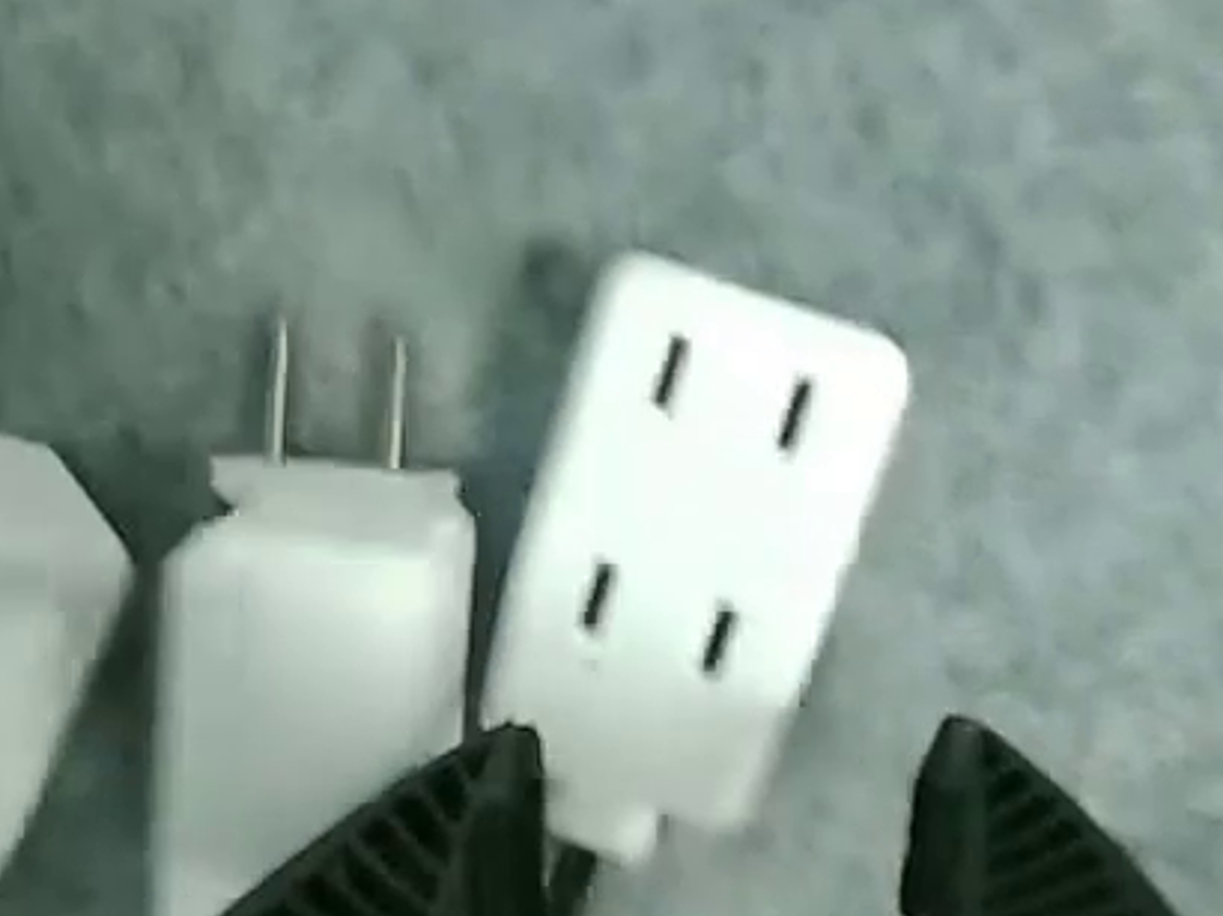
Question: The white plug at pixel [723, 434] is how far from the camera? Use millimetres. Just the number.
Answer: 126

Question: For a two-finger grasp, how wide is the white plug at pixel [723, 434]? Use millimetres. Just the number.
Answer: 30

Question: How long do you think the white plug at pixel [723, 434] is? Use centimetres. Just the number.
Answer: 6

